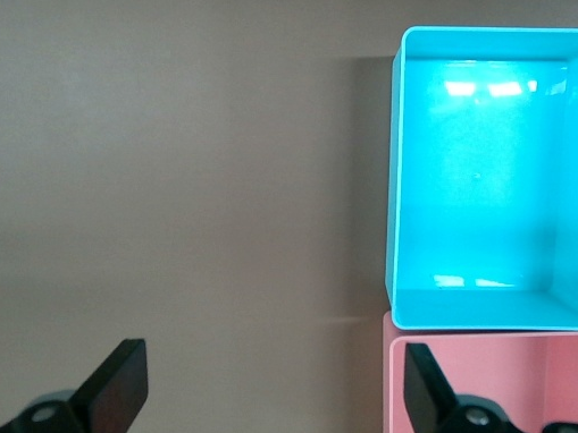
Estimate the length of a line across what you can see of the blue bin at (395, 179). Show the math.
Real span ≈ 32.0 cm
Edges: (507, 329), (516, 28)
Apparent span = √((516 - 507)² + (329 - 28)²) = 301 px
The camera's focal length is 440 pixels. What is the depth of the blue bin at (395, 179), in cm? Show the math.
Depth = focal length × real span / apparent span = 440 × 32.0 / 301 = 46.8 cm
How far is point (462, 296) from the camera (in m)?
0.557
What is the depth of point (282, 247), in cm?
57.3
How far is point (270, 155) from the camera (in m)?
0.560
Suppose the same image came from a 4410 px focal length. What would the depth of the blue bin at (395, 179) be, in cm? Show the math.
Depth = focal length × real span / apparent span = 4410 × 32.0 / 301 = 468.8 cm
